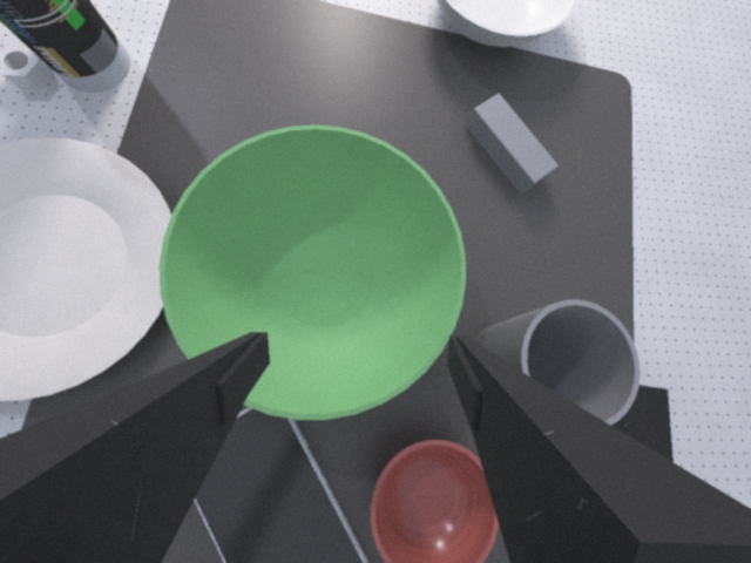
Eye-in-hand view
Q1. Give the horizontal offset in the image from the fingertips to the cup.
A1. right: 134 mm

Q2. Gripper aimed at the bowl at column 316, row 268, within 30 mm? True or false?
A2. false

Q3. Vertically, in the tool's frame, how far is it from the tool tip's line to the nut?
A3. up: 147 mm

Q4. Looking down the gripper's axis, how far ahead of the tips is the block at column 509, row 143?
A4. approx. 166 mm

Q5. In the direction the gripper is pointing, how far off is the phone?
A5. approx. 43 mm

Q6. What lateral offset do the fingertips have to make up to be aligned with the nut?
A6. left: 255 mm

